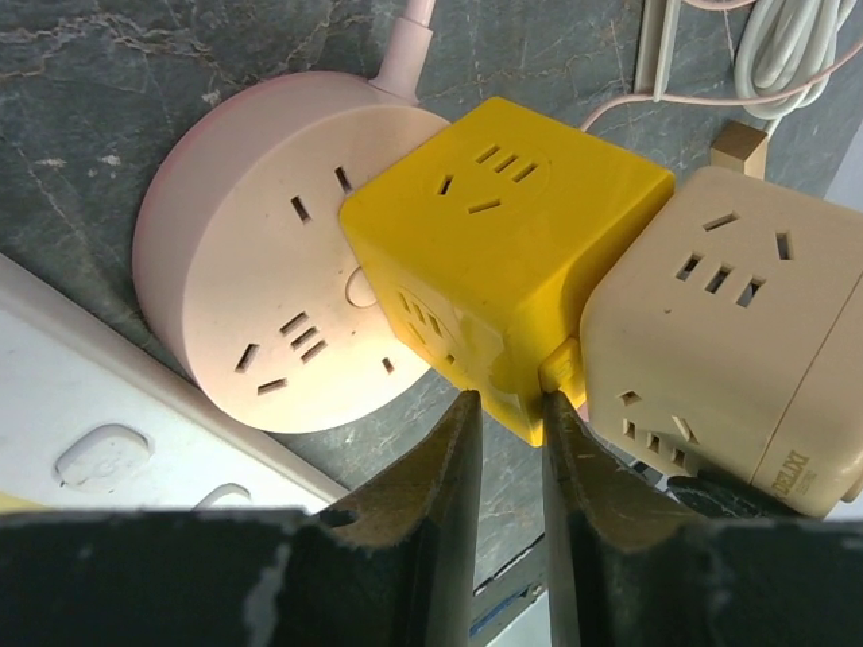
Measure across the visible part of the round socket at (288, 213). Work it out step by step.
Physical size ≈ 9.4 cm
Edges: (271, 430), (299, 74)
Apparent size = sqrt((299 - 271)^2 + (430 - 74)^2) = 357 px
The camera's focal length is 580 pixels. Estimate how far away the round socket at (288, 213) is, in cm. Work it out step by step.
Depth = focal length * physical size / apparent size = 580 * 9.4 / 357 = 15.3 cm
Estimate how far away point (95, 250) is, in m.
0.135
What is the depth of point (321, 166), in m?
0.134
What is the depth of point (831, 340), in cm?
10.3
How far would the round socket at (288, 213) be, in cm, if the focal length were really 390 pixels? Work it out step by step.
Depth = focal length * physical size / apparent size = 390 * 9.4 / 357 = 10.3 cm
